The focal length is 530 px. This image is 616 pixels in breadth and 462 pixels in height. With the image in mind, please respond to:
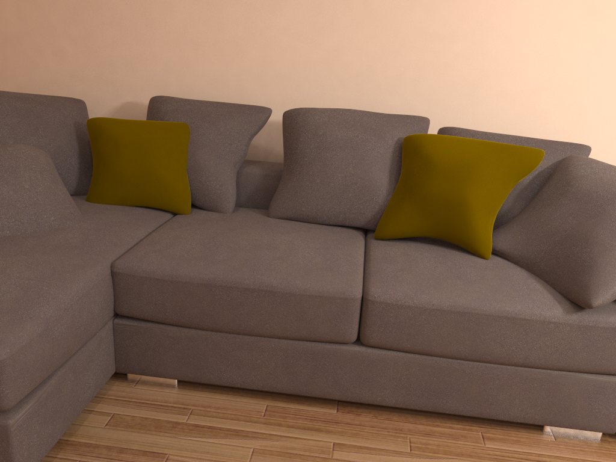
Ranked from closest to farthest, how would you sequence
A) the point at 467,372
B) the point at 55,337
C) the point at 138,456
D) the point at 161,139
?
the point at 55,337
the point at 138,456
the point at 467,372
the point at 161,139

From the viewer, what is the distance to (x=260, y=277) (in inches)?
80.6

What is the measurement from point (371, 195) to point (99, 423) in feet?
5.03

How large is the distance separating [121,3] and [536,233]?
8.73ft

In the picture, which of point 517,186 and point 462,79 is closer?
point 517,186

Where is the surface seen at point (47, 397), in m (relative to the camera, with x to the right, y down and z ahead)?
(-0.85, 0.55, 1.75)

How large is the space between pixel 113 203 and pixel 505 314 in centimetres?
194

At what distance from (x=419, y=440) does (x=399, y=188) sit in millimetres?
1124

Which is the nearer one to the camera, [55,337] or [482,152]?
[55,337]

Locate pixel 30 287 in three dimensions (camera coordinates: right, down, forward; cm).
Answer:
(-94, 19, 182)

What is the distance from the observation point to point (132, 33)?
3.23 meters

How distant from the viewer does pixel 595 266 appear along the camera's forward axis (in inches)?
76.3

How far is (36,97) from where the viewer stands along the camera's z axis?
2915mm

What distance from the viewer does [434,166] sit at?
2.41 m

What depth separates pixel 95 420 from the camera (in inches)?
80.1

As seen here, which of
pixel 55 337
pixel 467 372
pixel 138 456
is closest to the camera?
pixel 55 337

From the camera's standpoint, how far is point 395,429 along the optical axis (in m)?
2.09

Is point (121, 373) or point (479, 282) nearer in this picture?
point (479, 282)

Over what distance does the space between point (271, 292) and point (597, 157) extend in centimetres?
224

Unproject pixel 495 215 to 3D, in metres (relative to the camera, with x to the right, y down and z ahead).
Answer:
(0.82, -0.07, 2.34)

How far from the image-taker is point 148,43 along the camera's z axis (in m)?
3.24

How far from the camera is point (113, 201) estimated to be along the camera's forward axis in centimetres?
273

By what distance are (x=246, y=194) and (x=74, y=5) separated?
5.22ft
